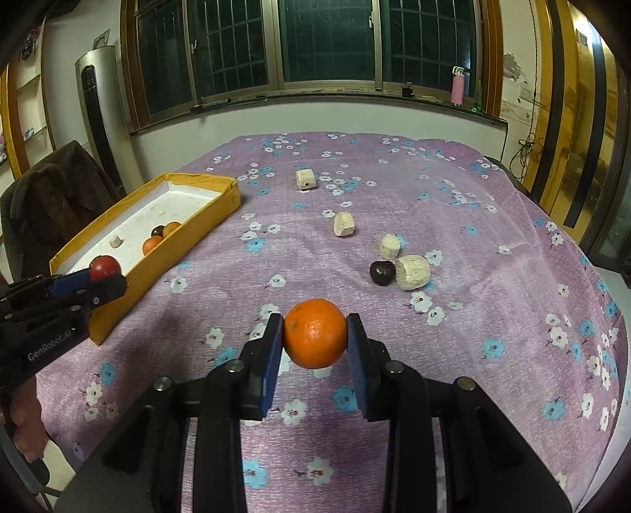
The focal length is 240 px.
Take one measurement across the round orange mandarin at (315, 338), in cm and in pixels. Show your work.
Physical size ≈ 3.3 cm
Opposite edges: (315, 298), (315, 369)
Apparent size = 369 - 298 = 71 px
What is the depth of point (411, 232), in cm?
28.4
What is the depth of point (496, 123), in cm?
87.6
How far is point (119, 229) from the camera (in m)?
0.338
